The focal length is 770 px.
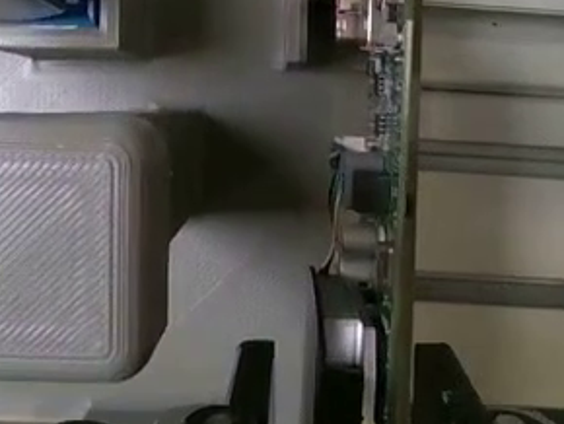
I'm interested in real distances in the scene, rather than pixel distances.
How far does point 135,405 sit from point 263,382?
0.111 m

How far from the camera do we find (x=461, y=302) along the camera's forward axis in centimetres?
23.3

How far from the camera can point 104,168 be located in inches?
3.13

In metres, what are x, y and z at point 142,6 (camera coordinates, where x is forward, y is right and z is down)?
(0.198, -0.037, -0.054)

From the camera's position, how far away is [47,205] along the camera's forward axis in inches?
3.12

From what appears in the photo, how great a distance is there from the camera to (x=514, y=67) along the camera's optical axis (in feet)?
0.735

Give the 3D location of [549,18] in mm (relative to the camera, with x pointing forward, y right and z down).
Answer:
(222, 79, -57)

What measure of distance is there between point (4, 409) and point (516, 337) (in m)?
0.154

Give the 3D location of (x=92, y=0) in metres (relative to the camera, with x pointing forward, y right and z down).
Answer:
(0.179, -0.045, -0.050)

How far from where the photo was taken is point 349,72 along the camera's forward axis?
21.9 cm

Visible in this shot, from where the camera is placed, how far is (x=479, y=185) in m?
0.229

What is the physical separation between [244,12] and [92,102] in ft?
0.166

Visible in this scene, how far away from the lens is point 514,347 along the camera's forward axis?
235 millimetres

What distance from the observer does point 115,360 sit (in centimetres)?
8.3

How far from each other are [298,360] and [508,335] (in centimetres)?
6.4

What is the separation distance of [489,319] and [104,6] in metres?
0.144

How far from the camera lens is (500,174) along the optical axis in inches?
8.99

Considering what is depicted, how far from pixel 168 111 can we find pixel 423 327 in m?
0.099
